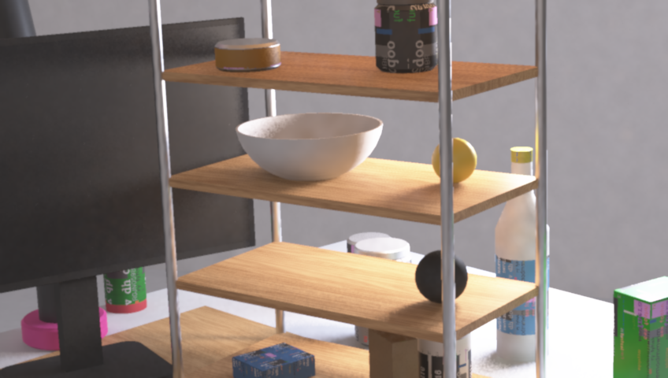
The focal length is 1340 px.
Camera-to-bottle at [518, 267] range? About 1.87 m.
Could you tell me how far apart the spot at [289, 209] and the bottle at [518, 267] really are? About 3.61 m.
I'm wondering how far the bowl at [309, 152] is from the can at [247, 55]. About 0.15 m.
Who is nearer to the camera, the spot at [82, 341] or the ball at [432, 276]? The ball at [432, 276].
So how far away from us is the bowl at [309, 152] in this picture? About 1.68 m.
